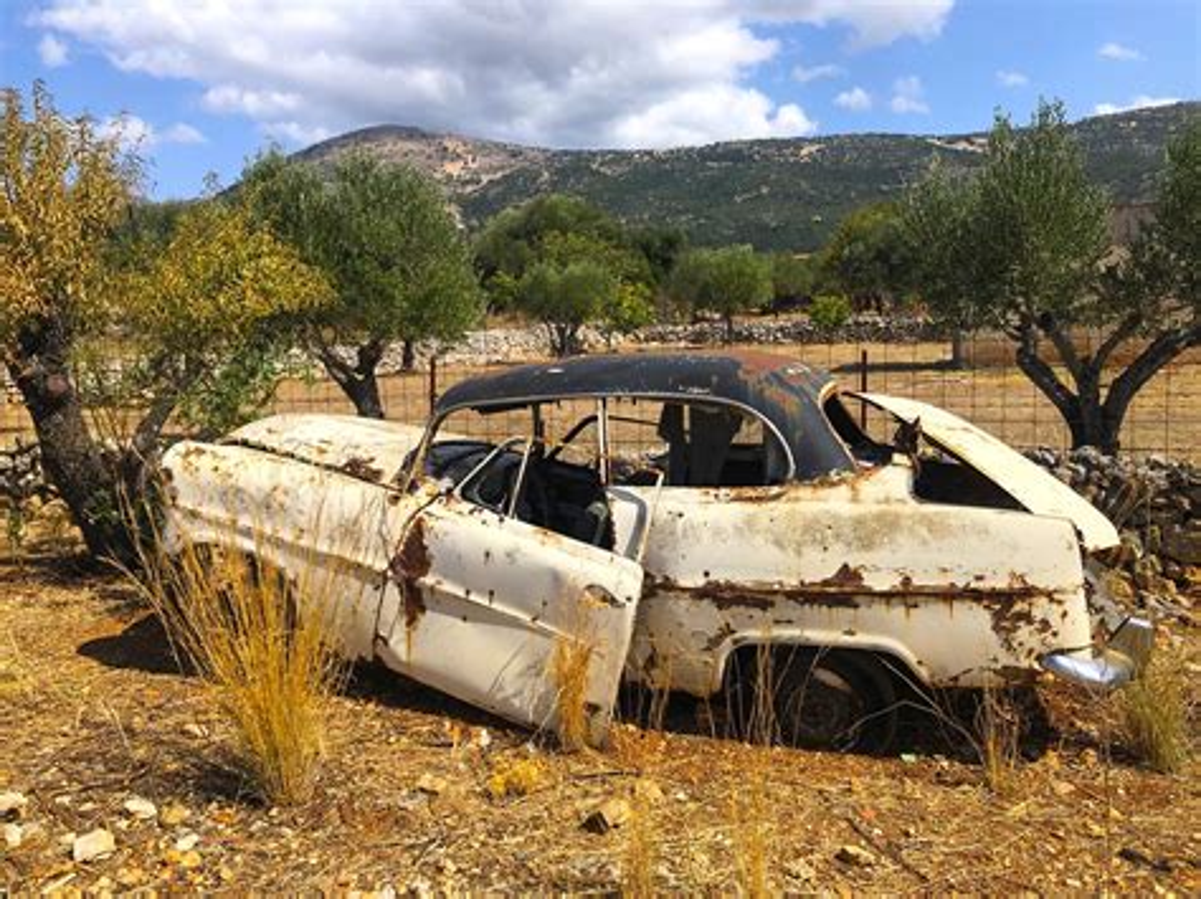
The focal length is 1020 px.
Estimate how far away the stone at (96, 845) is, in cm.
340.2
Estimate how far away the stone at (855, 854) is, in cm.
334.6
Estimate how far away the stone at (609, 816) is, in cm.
354.8
